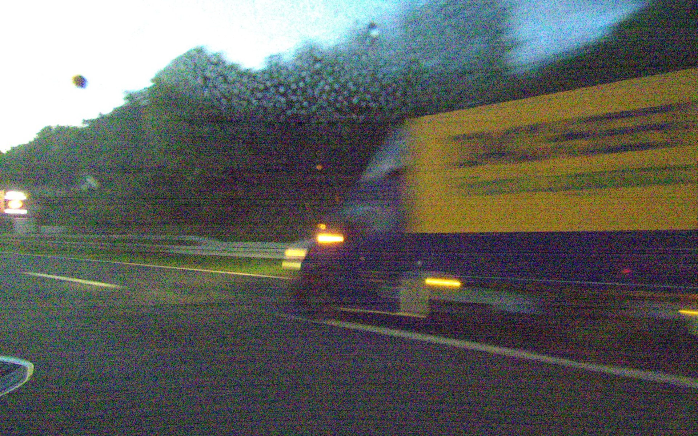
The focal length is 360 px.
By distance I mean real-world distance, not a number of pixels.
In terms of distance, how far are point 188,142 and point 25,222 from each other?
2290 centimetres

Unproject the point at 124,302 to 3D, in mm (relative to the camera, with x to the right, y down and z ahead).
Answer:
(-4596, 1524, 7294)

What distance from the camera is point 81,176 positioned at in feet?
124

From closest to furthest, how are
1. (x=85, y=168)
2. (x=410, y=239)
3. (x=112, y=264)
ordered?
(x=410, y=239)
(x=112, y=264)
(x=85, y=168)

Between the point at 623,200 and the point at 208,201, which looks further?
the point at 208,201

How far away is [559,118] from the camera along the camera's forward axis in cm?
407

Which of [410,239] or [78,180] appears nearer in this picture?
[410,239]

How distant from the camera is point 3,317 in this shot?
603 centimetres

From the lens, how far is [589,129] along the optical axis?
3900mm

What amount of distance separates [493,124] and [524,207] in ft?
3.46

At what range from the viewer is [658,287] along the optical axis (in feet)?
11.8

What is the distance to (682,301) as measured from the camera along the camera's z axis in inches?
153

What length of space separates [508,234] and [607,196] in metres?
1.05

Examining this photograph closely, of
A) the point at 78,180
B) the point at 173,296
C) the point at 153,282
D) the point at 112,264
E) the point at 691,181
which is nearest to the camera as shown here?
the point at 691,181

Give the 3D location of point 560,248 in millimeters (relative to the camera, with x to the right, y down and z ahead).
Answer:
(2379, 262, 4032)

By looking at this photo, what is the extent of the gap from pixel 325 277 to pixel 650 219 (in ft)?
13.6

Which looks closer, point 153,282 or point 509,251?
point 509,251

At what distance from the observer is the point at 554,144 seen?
4076 mm

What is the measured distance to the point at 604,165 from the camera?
3865 millimetres

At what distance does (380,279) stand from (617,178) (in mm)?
3047

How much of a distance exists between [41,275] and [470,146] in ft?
45.1

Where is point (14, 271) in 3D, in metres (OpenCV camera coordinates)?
(-11.73, 1.59, 12.50)

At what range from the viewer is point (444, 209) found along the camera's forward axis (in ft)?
15.6
